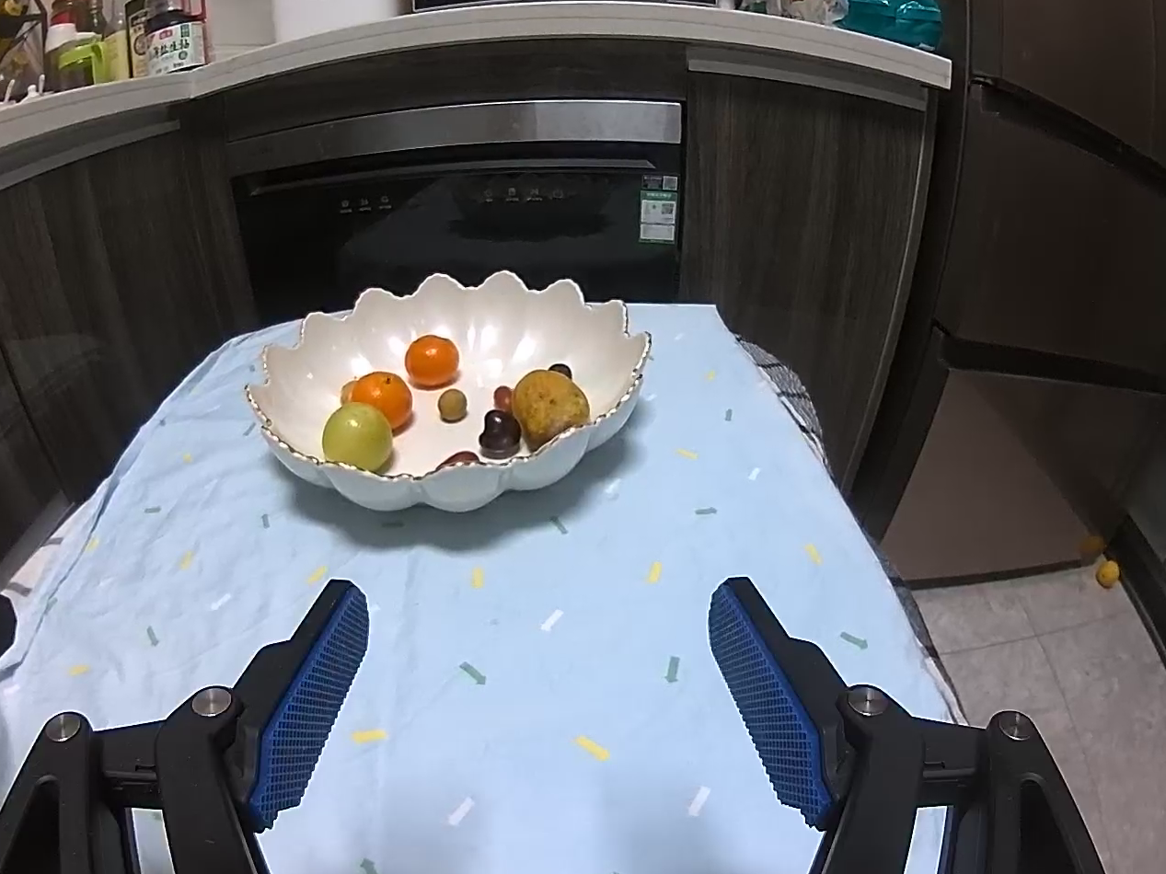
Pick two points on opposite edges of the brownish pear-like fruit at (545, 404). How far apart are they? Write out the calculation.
Real size ≈ 4.8 cm
Endpoints: (515, 420), (579, 387)
Size in pixels = √((579 − 515)² + (420 − 387)²) = 72 px
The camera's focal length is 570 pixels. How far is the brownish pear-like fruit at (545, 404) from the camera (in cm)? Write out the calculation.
Distance from the camera = focal length × real size / size in pixels = 570 × 4.8 / 72 = 38.0 cm
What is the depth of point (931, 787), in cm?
5.6
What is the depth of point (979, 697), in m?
0.616
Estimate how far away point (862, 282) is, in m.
0.635
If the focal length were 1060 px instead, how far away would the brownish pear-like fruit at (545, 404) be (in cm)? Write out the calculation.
Distance from the camera = focal length × real size / size in pixels = 1060 × 4.8 / 72 = 70.7 cm
